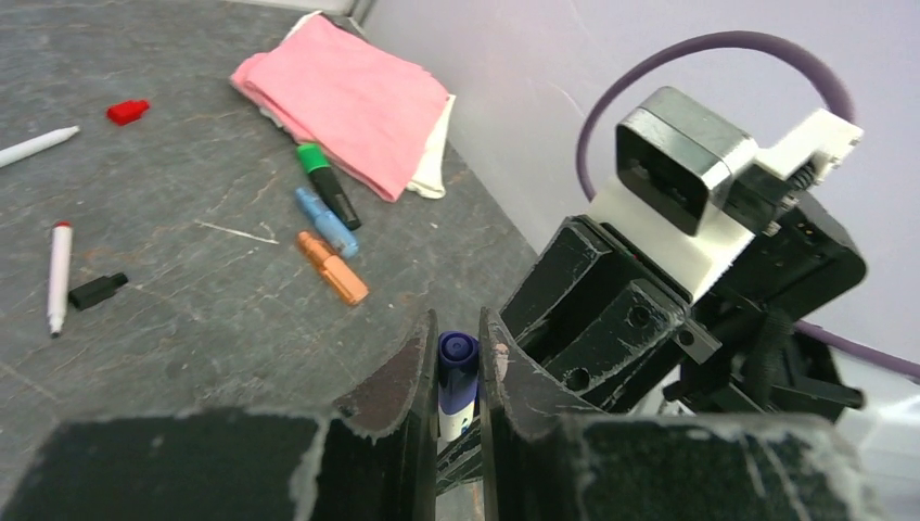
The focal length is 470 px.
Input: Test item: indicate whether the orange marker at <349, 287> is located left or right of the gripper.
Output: left
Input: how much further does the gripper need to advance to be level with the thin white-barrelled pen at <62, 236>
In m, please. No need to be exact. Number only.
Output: 0.14
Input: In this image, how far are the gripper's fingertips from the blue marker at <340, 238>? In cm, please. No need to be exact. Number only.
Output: 33
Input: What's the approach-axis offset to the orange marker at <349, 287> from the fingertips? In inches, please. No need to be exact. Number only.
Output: 7
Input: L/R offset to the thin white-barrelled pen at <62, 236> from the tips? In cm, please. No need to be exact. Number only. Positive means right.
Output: -27
